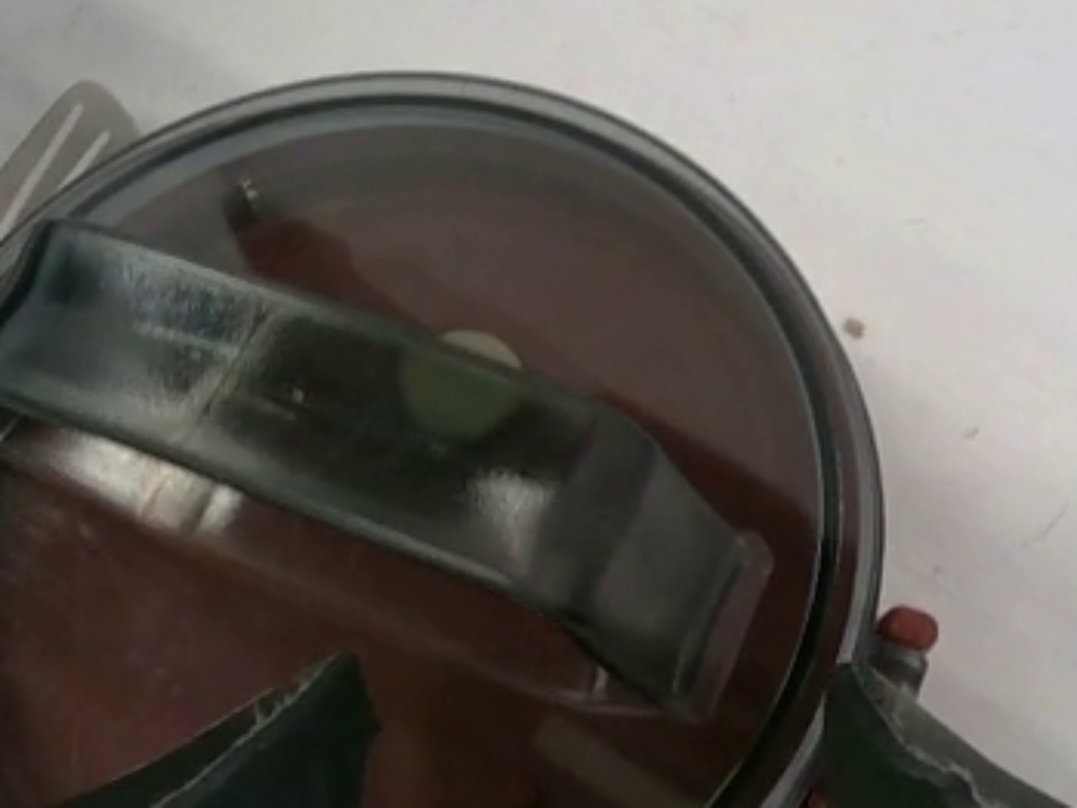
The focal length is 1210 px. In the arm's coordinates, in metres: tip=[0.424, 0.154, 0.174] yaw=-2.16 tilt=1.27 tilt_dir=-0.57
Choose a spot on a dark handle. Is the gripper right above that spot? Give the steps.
Dark handle: at (337, 414)
Spot straight below the gripper: (591, 692)
Error right in the picture ≈ -0.026 m
Error up in the picture ≈ 0.023 m
Picture right, in the arm's axes = (cos(yaw), sin(yaw)) = (cos(-2.16), sin(-2.16)) = (-0.556, -0.831)
Picture up, in the arm's axes = (-sin(yaw), cos(yaw)) = (0.831, -0.556)
Move = error right × picture right + error up × picture up = -0.026 × (-0.556, -0.831) + 0.023 × (0.831, -0.556) = (0.034, 0.009) m
Goal = tip + move = (0.424, 0.154) + (0.034, 0.009) = (0.458, 0.163) m
Length of the move = √(0.034² + 0.009²) = 0.035 m
Lined up (within 0.02 m)? 0.035 ≥ 0.02, so no
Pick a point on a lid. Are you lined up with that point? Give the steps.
Lid: at (418, 377)
Spot straight below the gripper: (591, 692)
Error right in the picture ≈ -0.018 m
Error up in the picture ≈ 0.027 m
Picture right, in the arm's axes = (cos(yaw), sin(yaw)) = (cos(-2.16), sin(-2.16)) = (-0.556, -0.831)
Picture up, in the arm's axes = (-sin(yaw), cos(yaw)) = (0.831, -0.556)
Move = error right × picture right + error up × picture up = -0.018 × (-0.556, -0.831) + 0.027 × (0.831, -0.556) = (0.032, 0.000) m
Goal = tip + move = (0.424, 0.154) + (0.032, 0.000) = (0.456, 0.154) m
Length of the move = √(0.032² + 0.000²) = 0.032 m
Lined up (within 0.02 m)? 0.032 ≥ 0.02, so no
